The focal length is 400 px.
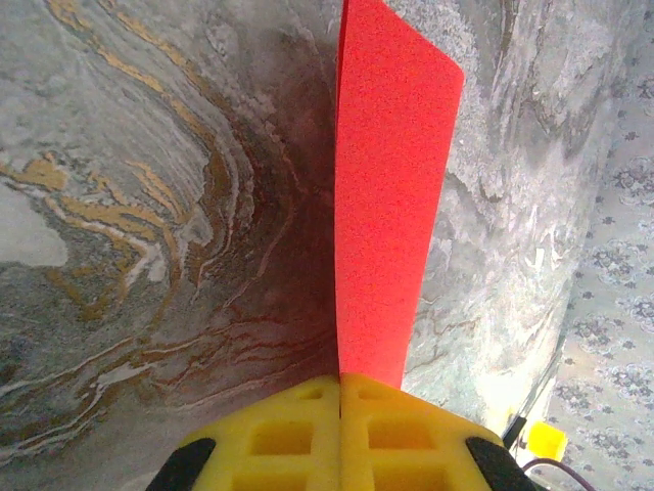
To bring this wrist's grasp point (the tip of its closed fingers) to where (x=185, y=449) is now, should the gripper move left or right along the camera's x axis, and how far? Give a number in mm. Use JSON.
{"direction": "left", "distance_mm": 24}

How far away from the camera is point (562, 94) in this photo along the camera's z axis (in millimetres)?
269

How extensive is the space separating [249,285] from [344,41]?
0.062 m

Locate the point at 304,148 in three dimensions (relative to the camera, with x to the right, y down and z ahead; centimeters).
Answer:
(-0.7, -2.5, 10.2)

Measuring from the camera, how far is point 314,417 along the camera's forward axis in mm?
71

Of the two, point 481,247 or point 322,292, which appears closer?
point 322,292

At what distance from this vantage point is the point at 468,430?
0.065 metres

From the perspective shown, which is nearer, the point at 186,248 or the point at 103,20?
the point at 103,20

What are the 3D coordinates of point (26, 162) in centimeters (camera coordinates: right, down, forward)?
(-4.6, -1.3, 6.0)

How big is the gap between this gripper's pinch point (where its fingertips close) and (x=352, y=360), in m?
0.021

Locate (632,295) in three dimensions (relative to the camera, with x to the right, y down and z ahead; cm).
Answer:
(42.6, 6.9, 56.2)

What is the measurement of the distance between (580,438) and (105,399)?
2.576 feet

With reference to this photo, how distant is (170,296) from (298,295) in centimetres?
4.0

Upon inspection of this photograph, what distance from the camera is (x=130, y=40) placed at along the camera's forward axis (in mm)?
66

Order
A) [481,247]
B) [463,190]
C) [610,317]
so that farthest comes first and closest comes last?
[610,317] → [481,247] → [463,190]

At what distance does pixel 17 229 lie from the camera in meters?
0.061

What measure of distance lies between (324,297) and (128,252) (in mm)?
63

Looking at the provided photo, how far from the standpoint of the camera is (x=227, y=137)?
85 millimetres

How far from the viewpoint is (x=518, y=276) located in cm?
30.1

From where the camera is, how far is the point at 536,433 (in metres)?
0.544

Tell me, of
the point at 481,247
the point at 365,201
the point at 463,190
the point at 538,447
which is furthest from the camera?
the point at 538,447

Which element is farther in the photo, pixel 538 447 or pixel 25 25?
pixel 538 447

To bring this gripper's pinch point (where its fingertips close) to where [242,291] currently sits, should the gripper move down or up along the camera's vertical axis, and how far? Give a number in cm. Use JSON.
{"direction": "up", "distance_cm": 2.4}

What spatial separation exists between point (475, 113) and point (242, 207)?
126 mm

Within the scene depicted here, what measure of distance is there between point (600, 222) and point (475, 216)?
47.7 cm

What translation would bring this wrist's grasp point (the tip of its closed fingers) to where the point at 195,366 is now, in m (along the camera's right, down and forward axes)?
(-0.033, -0.007, 0.000)

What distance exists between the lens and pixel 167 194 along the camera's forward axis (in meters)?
0.078
